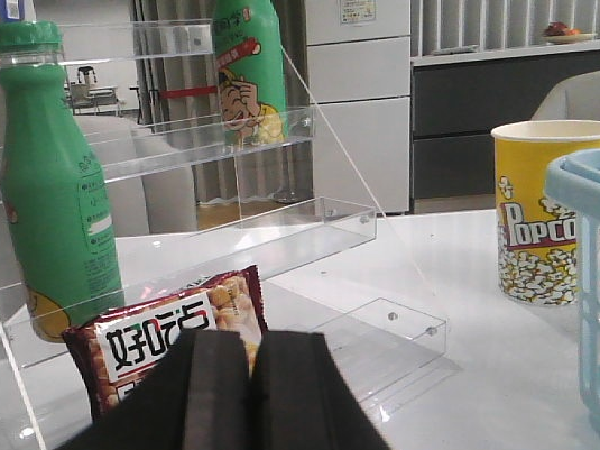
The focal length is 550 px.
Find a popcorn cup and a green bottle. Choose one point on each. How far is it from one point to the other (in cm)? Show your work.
Popcorn cup: at (544, 214), depth ≈ 53.5 cm
Green bottle: at (56, 191), depth ≈ 34.5 cm
Offset in the image plane ≈ 40.4 cm
Depth offset = 53.5 - 34.5 = 19.0 cm
Straight-line distance = sqrt(offset in the image plane^2 + depth offset^2) = sqrt(40.4^2 + 19.0^2) = 44.6 cm
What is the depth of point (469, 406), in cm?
42.9
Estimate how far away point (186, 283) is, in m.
0.40
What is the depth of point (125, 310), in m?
0.35
